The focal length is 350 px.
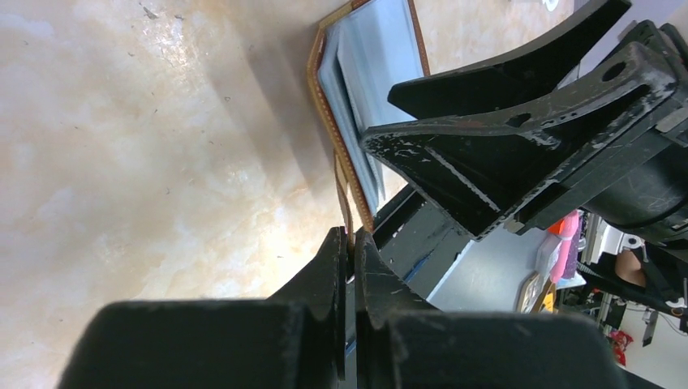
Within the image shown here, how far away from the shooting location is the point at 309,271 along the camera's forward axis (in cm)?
9.7

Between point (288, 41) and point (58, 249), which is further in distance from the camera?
point (288, 41)

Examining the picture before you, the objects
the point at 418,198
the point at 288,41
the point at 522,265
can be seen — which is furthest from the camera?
the point at 522,265

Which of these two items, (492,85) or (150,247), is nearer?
(150,247)

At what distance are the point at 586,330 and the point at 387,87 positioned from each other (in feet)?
0.738

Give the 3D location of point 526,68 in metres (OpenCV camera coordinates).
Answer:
(0.092, -0.066, 0.180)

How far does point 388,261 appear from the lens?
318 mm

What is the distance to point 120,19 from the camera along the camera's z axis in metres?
0.134

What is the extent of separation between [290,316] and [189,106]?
0.503 ft

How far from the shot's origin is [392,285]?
0.283 ft

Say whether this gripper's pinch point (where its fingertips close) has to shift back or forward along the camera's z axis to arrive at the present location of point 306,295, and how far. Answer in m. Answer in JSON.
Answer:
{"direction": "back", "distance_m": 0.070}

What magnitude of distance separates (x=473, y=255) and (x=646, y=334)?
5479 mm

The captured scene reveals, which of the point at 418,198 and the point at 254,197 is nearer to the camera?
the point at 254,197

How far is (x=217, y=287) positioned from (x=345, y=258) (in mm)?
116

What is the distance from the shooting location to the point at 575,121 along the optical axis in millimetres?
132

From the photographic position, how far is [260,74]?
18.2 centimetres

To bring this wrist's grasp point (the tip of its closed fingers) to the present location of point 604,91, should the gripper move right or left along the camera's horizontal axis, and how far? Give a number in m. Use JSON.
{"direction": "right", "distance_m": 0.084}

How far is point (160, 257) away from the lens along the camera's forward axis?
16.8cm

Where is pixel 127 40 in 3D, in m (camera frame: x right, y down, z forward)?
(-0.087, -0.061, 0.137)

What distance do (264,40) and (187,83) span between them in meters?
0.046

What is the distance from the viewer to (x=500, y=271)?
0.572 metres

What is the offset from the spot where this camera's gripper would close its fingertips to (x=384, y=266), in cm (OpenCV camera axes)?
(1.0, 0.2, -4.6)

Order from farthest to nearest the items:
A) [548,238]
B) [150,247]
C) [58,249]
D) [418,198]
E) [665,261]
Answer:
[665,261], [548,238], [418,198], [150,247], [58,249]

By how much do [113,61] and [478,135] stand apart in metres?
0.154

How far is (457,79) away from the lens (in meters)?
0.197

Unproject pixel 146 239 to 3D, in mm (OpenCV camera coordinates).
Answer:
(-94, 21, 161)

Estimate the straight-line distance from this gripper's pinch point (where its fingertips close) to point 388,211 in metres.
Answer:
0.163
